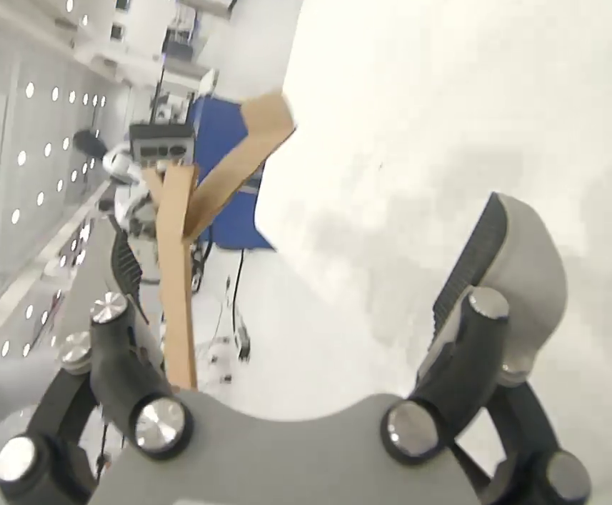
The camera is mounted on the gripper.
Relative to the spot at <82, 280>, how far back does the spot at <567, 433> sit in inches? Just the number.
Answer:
5.9
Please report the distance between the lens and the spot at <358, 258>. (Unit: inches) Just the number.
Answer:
18.2
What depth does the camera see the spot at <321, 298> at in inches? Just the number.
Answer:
20.9
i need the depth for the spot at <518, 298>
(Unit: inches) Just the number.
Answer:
3.3
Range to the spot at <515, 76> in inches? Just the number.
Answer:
11.1
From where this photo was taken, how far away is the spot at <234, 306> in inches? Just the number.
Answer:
118.2
